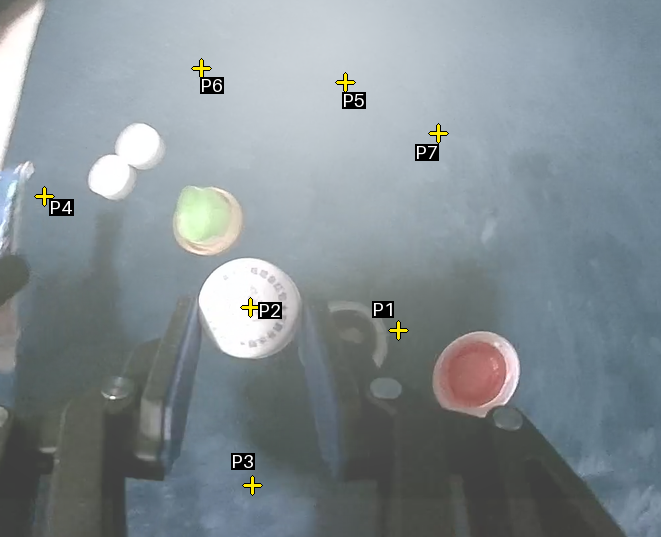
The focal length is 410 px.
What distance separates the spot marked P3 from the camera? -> Looks like 7.8 inches.
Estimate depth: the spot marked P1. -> Somewhere near 8.1 inches.
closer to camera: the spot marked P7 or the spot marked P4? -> The spot marked P7 is in front.
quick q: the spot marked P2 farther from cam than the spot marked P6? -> No
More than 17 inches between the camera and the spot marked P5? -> No
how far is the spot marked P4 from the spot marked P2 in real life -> That's roughly 10.6 inches.
